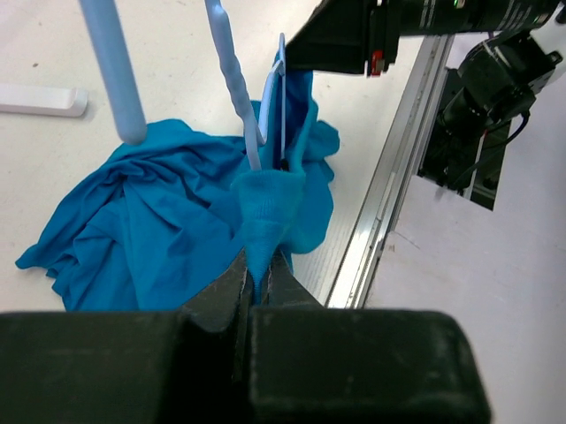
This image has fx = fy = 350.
point (147,178) range from camera (centimetres):
38.3
camera depth of point (198,140) (centimetres):
38.8
point (147,178) / point (540,120) distance (centimetres):
57.9
point (90,229) distance from viewpoint (centimetres):
37.0
depth of point (138,76) (centimetres):
47.9
sensor-to-point (540,120) distance (centimetres):
52.9
